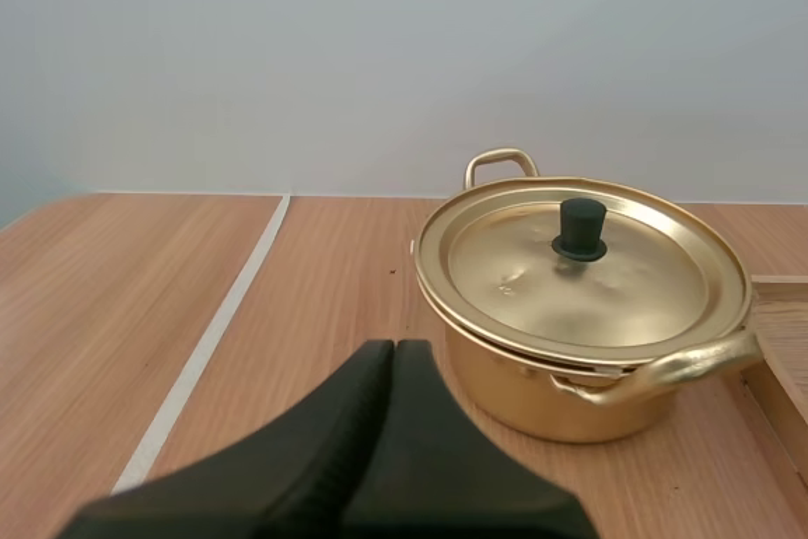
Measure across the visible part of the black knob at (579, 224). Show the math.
Actual span ≈ 3.3 cm
Endpoints: (579, 198), (579, 262)
Span in pixels = 262 − 198 = 64 px
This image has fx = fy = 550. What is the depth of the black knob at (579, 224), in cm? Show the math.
Distance from the camera = focal length × actual span ÷ span in pixels = 550 × 3.3 ÷ 64 = 28.4 cm
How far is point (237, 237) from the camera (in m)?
0.440
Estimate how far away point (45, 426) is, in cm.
27.9
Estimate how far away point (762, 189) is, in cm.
49.5
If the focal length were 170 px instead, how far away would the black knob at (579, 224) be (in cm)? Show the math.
Distance from the camera = focal length × actual span ÷ span in pixels = 170 × 3.3 ÷ 64 = 8.8 cm
